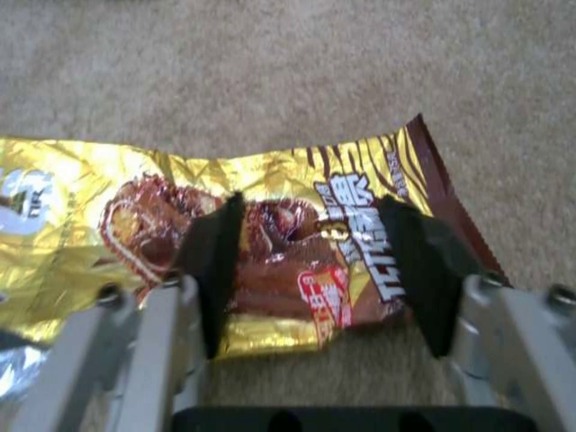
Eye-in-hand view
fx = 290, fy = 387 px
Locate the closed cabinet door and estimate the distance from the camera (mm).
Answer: Not in the image.
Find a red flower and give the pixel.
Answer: Can't see any red flower.
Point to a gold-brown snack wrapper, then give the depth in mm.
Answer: [120, 179], 127 millimeters
